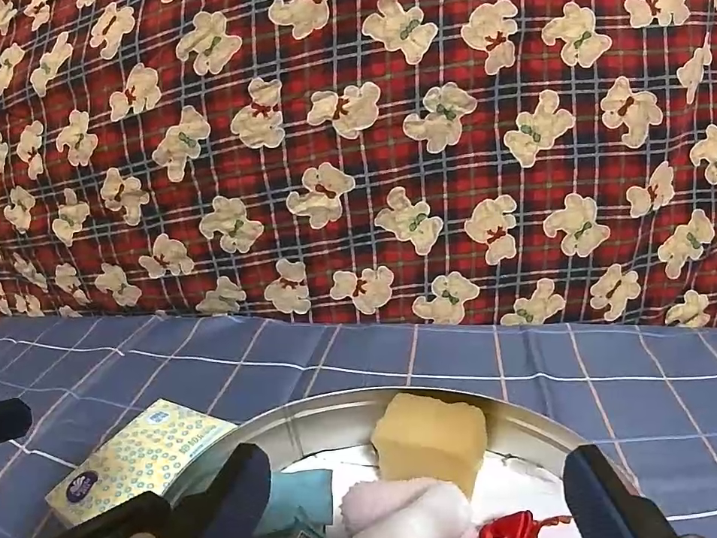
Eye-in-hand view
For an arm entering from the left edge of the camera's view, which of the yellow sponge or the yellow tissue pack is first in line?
the yellow tissue pack
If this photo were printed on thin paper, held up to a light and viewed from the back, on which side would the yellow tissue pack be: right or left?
right
